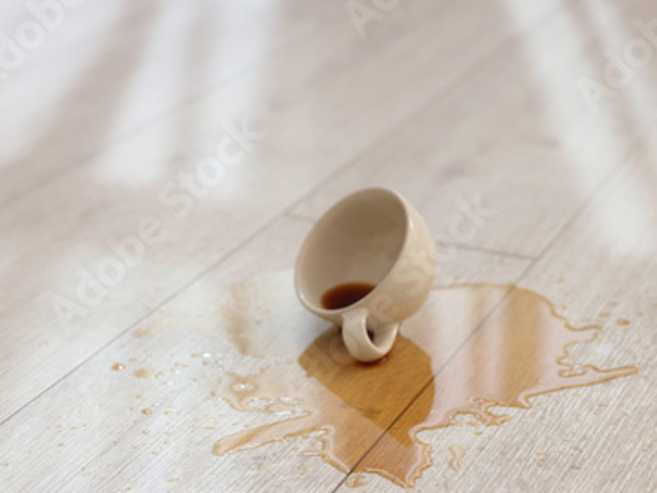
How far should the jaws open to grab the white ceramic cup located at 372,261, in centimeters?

8.7 centimeters

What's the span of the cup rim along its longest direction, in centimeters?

9.0 centimeters

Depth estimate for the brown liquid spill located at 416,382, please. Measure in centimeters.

94.6 centimeters

